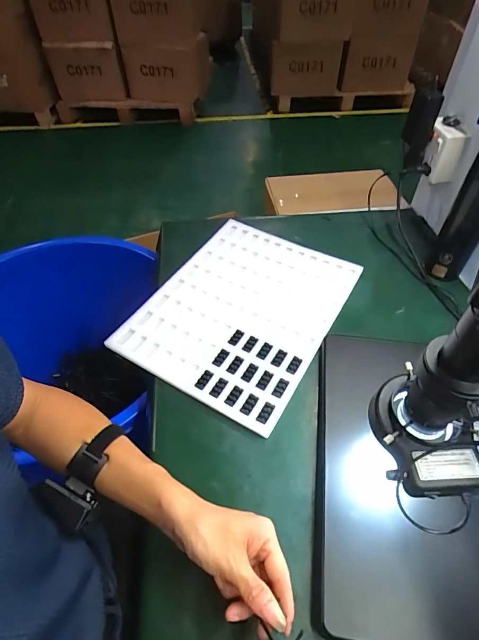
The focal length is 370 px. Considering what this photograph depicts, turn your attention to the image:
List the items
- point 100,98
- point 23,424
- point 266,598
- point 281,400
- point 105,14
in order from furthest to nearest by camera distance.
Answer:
point 100,98, point 105,14, point 281,400, point 23,424, point 266,598

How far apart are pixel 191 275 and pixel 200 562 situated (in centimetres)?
46.6

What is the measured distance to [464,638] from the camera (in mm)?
356

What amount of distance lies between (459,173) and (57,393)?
0.745m

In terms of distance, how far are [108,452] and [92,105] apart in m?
2.505

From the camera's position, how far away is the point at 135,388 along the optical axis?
0.936 meters

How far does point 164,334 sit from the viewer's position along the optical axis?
61.4 centimetres

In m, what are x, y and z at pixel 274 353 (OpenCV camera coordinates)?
(0.055, 0.052, 0.583)

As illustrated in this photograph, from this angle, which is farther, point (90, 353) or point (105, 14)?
point (105, 14)

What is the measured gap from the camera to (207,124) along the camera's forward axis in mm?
2320

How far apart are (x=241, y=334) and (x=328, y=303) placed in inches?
6.48

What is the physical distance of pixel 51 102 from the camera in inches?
88.44

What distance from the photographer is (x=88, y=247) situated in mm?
848

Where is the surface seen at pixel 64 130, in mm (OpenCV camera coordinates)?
(-1057, -1147, 2261)

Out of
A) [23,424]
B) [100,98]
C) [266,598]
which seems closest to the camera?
[266,598]

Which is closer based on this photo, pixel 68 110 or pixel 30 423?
pixel 30 423

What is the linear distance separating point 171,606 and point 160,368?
0.292 meters

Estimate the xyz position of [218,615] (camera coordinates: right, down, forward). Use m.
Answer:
(-0.022, 0.299, 0.379)

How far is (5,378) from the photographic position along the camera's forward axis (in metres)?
0.379

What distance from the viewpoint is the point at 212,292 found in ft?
2.225

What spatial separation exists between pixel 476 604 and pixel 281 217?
71.5cm

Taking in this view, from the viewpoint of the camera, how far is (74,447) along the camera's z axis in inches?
16.26

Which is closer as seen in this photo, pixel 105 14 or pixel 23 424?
pixel 23 424
